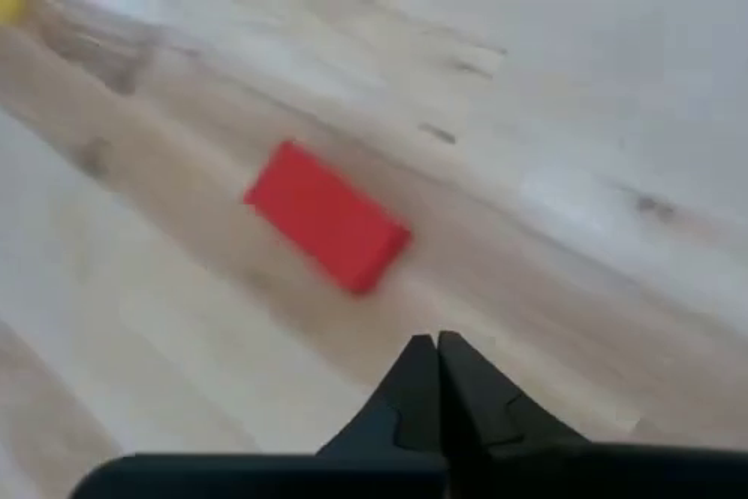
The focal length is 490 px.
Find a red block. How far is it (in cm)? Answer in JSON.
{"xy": [328, 236], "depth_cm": 17.9}
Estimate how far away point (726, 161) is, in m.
0.15
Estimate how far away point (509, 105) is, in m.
0.18
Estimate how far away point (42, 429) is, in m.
0.23
